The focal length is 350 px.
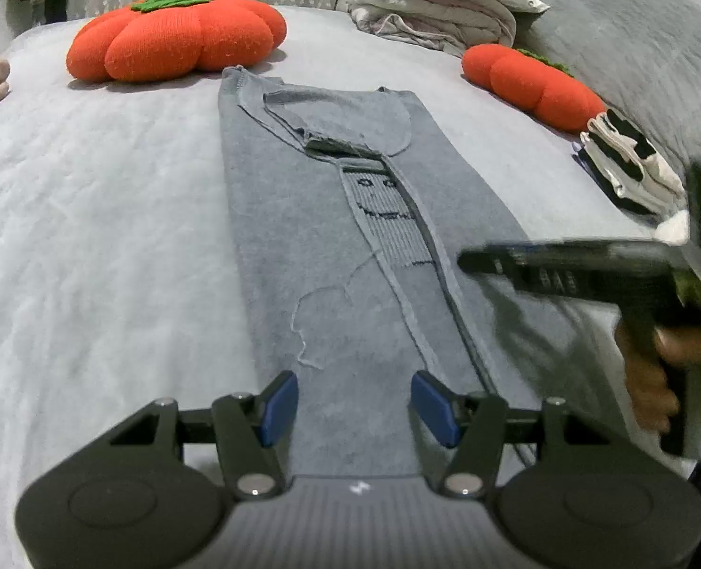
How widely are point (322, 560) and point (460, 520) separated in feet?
0.08

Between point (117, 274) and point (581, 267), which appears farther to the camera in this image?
point (117, 274)

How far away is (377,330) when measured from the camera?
0.639 ft

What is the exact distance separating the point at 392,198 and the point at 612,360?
9.30 inches

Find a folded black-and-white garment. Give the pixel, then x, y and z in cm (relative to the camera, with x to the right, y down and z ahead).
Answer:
(630, 161), at (45.6, -20.9, 41.6)

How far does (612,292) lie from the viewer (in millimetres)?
130

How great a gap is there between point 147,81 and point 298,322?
44.2 centimetres

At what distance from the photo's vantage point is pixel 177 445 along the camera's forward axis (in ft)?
0.24

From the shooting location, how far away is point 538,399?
7.35 inches

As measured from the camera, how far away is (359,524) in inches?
1.86

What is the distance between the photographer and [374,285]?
21.6 cm

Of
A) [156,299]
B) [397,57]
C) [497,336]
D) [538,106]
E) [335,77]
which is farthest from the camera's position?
[397,57]

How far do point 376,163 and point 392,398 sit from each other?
0.705 feet

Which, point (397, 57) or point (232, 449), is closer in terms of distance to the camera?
point (232, 449)

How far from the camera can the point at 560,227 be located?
0.35m

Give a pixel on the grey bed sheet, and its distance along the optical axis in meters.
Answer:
(92, 208), 0.211 meters

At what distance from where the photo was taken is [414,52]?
0.78 m

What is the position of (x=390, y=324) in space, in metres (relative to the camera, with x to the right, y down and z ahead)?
(0.023, 0.023, 0.199)

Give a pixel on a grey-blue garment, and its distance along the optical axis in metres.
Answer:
(304, 236), 0.229 metres

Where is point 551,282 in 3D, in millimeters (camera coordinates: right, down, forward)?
(102, -2, 159)
